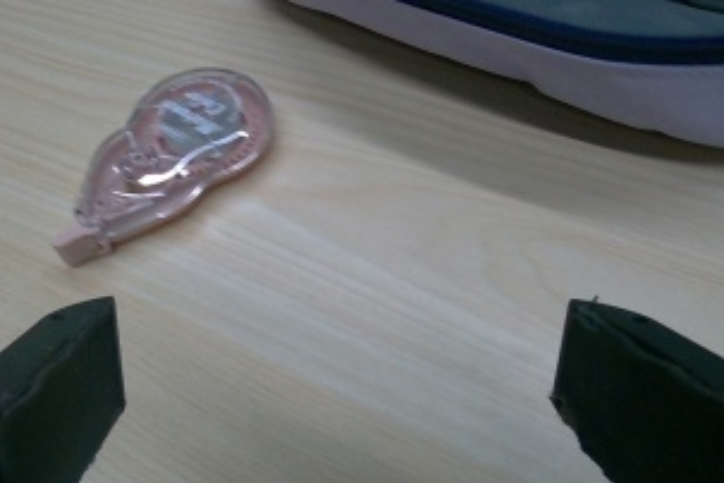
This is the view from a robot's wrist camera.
The dispenser — how long is it? Estimated 82mm.
